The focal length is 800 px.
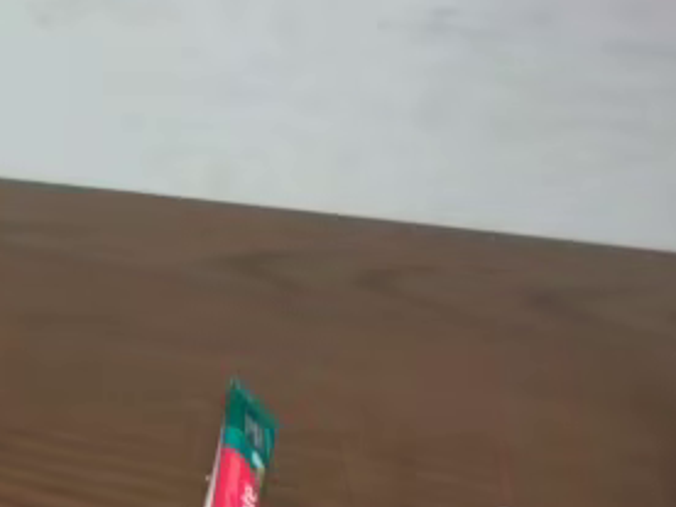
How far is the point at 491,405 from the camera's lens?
0.44 metres

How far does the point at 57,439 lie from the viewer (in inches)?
13.88

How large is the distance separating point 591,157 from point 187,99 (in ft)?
0.96

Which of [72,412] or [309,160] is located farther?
[309,160]

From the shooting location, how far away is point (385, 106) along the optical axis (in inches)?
23.34

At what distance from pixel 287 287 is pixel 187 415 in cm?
15.0

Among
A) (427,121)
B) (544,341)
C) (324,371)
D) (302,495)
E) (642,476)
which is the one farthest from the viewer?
(427,121)

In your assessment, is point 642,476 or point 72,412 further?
point 642,476

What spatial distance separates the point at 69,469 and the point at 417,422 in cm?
17.6

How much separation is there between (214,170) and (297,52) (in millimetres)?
107

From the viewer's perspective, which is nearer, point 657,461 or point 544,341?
point 657,461

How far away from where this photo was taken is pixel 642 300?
1.888ft

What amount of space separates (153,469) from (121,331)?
0.12 meters

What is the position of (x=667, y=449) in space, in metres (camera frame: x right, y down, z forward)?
(0.161, 0.099, 0.426)

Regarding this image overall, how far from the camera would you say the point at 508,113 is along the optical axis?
0.60 meters

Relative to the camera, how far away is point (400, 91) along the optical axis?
0.59 meters

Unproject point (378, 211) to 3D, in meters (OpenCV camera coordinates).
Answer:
(0.027, -0.031, 0.629)

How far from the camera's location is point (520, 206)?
630 millimetres

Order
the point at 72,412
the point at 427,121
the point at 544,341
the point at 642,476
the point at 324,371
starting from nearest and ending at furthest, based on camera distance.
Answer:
the point at 72,412 < the point at 642,476 < the point at 324,371 < the point at 544,341 < the point at 427,121

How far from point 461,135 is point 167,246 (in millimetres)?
225

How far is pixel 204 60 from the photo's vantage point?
57.3cm

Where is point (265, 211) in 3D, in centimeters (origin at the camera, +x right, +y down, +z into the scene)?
(-5.8, -3.2, 62.1)

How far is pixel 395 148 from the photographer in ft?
1.99
